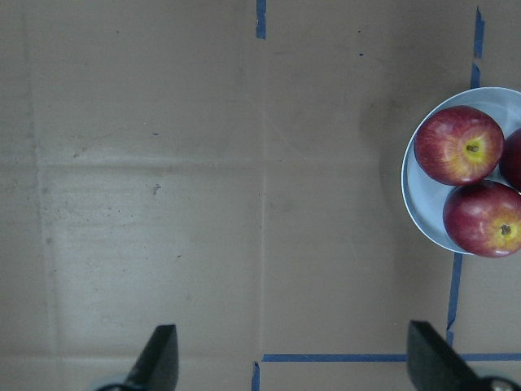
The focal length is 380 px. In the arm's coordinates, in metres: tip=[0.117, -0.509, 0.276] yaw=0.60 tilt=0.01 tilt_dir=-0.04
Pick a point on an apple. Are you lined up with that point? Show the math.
Apple: at (458, 142)
Where the gripper would land: (271, 222)
Error right in the picture ≈ 0.175 m
Error up in the picture ≈ 0.085 m
Picture right, in the arm's axes = (cos(yaw), sin(yaw)) = (cos(0.60), sin(0.60)) = (0.825, 0.565)
Picture up, in the arm's axes = (-sin(yaw), cos(yaw)) = (-0.565, 0.825)
Move = error right × picture right + error up × picture up = 0.175 × (0.825, 0.565) + 0.085 × (-0.565, 0.825) = (0.096, 0.169) m
Target = tip + move = (0.117, -0.509) + (0.096, 0.169) = (0.213, -0.340) m
Length of the move = √(0.096² + 0.169²) = 0.194 m
Lined up (within 0.02 m)? 0.194 ≥ 0.02, so no
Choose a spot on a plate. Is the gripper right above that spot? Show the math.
Plate: at (426, 195)
Where the gripper would land: (271, 222)
Error right in the picture ≈ 0.173 m
Error up in the picture ≈ 0.030 m
Picture right, in the arm's axes = (cos(yaw), sin(yaw)) = (cos(0.60), sin(0.60)) = (0.825, 0.565)
Picture up, in the arm's axes = (-sin(yaw), cos(yaw)) = (-0.565, 0.825)
Move = error right × picture right + error up × picture up = 0.173 × (0.825, 0.565) + 0.030 × (-0.565, 0.825) = (0.126, 0.122) m
Target = tip + move = (0.117, -0.509) + (0.126, 0.122) = (0.243, -0.387) m
Length of the move = √(0.126² + 0.122²) = 0.175 m
Lined up (within 0.02 m)? 0.175 ≥ 0.02, so no
